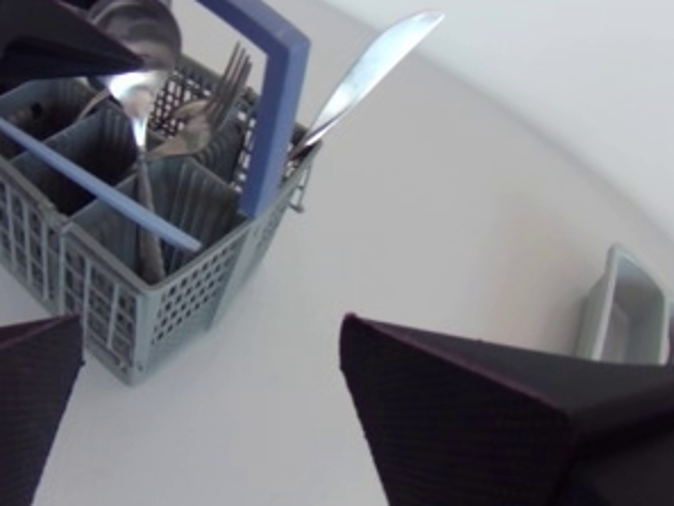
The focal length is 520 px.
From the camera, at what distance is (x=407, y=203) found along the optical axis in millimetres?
484

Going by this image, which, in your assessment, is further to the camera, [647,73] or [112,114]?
[647,73]

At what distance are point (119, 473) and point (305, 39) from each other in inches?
9.52

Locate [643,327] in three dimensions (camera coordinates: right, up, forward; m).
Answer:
(0.321, -0.084, 0.464)

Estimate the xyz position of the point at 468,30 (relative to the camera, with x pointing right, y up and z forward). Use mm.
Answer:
(199, 303, 667)

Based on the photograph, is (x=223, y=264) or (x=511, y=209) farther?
(x=511, y=209)

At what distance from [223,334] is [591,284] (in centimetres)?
40.3

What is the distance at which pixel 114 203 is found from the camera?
0.221m

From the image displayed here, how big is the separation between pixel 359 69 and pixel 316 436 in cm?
22.2

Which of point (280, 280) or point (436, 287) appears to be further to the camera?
point (436, 287)

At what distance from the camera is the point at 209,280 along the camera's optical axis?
0.250 m

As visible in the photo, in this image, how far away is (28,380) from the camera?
0.251 feet

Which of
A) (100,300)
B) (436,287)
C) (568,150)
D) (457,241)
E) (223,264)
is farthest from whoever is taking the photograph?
(568,150)

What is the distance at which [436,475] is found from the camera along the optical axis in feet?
0.244

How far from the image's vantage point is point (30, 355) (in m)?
0.077

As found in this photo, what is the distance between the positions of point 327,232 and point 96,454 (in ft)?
0.819

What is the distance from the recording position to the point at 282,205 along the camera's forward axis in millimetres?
292

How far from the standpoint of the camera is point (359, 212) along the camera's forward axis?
1.486 feet

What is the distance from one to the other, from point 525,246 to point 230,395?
34.4 cm

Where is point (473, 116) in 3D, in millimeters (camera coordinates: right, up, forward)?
(184, 171, 646)

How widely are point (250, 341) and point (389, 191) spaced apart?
0.217m

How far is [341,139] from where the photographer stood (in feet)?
1.673

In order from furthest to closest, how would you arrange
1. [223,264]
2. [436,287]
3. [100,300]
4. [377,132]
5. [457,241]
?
1. [377,132]
2. [457,241]
3. [436,287]
4. [223,264]
5. [100,300]
